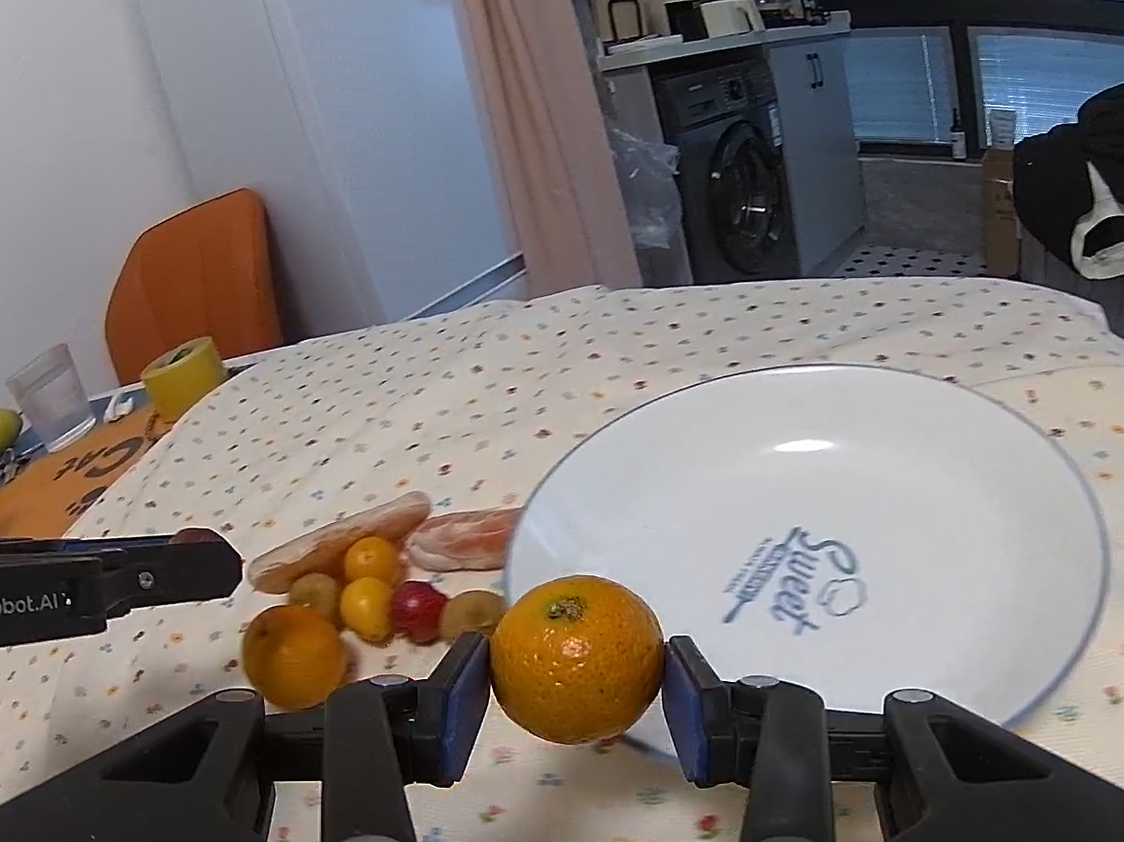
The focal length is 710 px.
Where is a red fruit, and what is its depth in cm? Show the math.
Location: (418, 605)
Opposite edges: (410, 638), (424, 582)
Size in the image = √((424 − 410)² + (638 − 582)²) = 58 px
Physical size ≈ 2.3 cm
Depth = focal length × physical size / size in the image = 710 × 2.3 / 58 = 28.2 cm
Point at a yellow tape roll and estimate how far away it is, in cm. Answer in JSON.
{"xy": [186, 372], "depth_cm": 56.8}
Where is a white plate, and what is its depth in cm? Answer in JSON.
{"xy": [858, 535], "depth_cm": 25.9}
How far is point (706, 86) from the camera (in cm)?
157.8
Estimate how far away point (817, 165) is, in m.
2.114
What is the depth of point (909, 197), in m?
2.363
